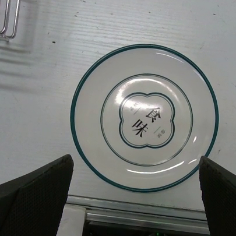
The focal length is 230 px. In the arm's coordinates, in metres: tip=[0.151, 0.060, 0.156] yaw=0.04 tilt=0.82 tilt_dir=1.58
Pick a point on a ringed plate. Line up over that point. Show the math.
Ringed plate: at (144, 117)
Where the gripper would land: (135, 141)
Error right in the picture ≈ 0.011 m
Error up in the picture ≈ 0.031 m
Picture right, in the arm's axes = (cos(yaw), sin(yaw)) = (cos(0.04), sin(0.04)) = (0.999, 0.040)
Picture up, in the arm's axes = (-sin(yaw), cos(yaw)) = (-0.040, 0.999)
Move = error right × picture right + error up × picture up = 0.011 × (0.999, 0.040) + 0.031 × (-0.040, 0.999) = (0.010, 0.031) m
Target = tip + move = (0.151, 0.060) + (0.010, 0.031) = (0.161, 0.091) m
Distance to move = √(0.010² + 0.031²) = 0.033 m
Lined up before the move (within 0.02 m)? 0.033 ≥ 0.02, so no
